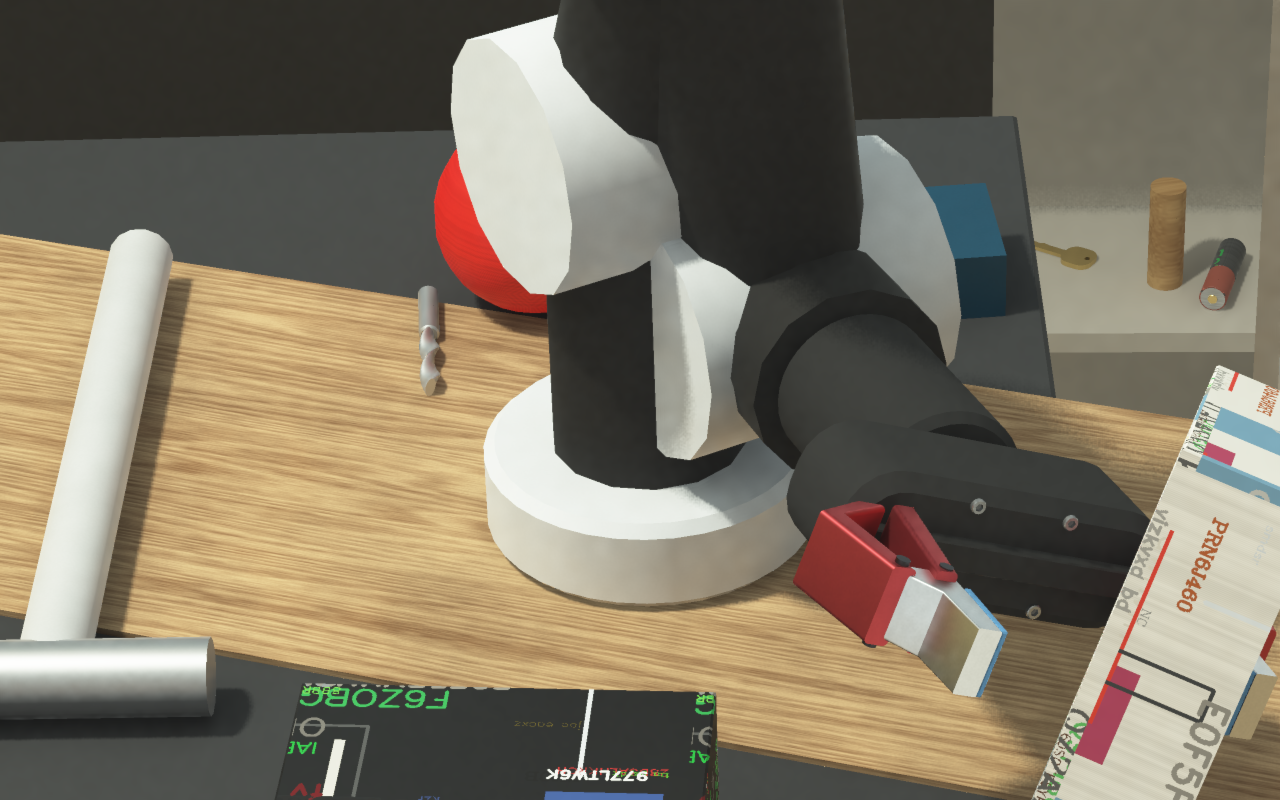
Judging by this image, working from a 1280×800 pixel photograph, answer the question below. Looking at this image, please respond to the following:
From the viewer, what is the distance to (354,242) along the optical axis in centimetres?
174.1

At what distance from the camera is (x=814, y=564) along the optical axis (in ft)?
4.252

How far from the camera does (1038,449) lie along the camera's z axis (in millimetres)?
1596

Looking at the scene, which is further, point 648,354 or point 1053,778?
point 648,354

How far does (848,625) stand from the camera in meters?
1.285

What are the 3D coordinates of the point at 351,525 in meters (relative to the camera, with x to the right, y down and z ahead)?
(-0.104, 0.045, 1.569)

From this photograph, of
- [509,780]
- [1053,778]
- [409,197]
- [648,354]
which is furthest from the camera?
[409,197]

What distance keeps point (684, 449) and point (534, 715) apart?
172 millimetres

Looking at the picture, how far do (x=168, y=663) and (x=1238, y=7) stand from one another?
1.586 m

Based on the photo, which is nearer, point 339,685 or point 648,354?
point 339,685

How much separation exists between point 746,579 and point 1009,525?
0.196 m

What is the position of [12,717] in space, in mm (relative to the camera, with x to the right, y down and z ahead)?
(-212, 107, 1471)

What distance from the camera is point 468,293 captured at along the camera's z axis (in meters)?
1.705

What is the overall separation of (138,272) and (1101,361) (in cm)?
148.0

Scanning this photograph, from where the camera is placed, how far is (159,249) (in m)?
1.694

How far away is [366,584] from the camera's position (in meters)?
1.538

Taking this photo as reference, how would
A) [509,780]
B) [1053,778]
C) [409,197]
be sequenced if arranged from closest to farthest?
1. [1053,778]
2. [509,780]
3. [409,197]

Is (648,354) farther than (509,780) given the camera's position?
Yes

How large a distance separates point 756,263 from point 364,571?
0.646ft

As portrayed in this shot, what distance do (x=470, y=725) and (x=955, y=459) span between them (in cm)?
17.1

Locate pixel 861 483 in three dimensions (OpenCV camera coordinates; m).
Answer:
(0.067, 0.025, 1.324)

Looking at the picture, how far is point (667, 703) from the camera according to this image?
1347mm

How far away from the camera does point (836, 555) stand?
128.9 centimetres
